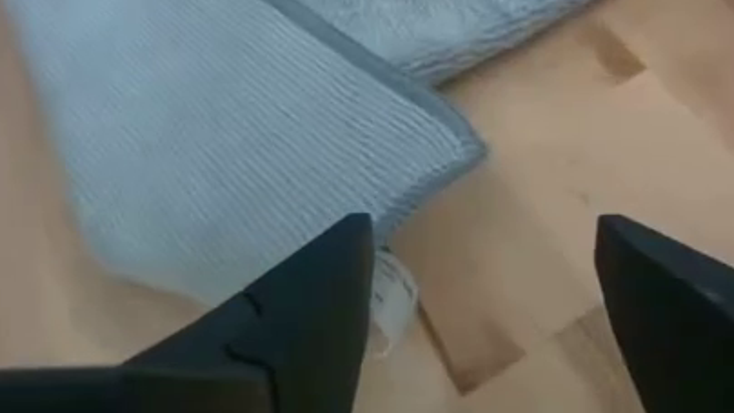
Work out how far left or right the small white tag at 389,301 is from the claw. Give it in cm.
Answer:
2.3cm left
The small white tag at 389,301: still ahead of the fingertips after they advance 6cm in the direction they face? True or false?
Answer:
false
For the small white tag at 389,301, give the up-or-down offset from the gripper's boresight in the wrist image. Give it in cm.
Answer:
3.2cm down
